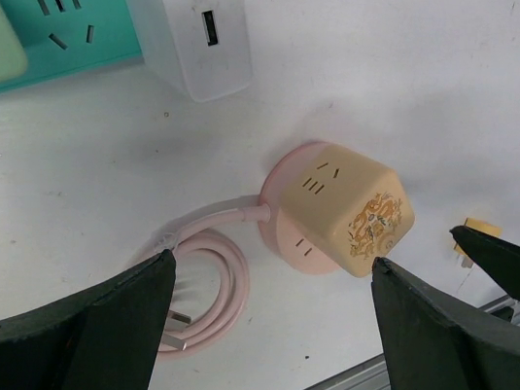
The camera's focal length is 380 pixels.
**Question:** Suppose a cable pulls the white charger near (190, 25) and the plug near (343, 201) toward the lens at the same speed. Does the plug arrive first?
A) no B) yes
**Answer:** A

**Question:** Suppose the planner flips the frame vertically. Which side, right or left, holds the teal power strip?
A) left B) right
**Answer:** A

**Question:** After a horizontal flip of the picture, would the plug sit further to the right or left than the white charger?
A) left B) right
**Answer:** A

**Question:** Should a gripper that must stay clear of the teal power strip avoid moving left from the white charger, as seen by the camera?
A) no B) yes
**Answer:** B

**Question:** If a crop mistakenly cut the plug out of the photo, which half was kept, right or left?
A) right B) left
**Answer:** B

